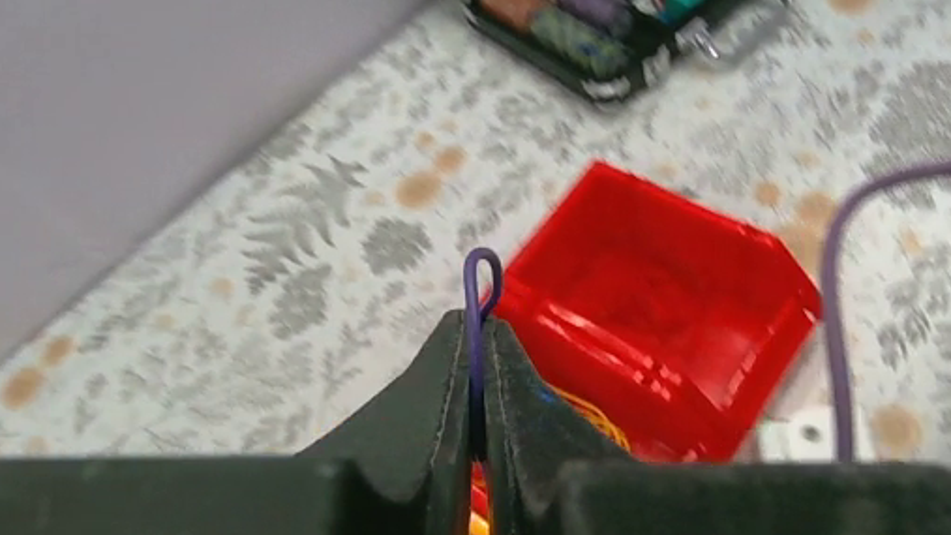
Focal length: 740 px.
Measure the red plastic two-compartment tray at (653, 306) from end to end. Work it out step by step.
True size: about 17.9 cm
Edge pixels: (550, 218), (768, 396)
Size in pixels = sqrt((768 - 550)^2 + (396 - 218)^2) = 281 px
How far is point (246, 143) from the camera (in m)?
0.729
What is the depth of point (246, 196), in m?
0.704
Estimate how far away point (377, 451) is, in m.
0.079
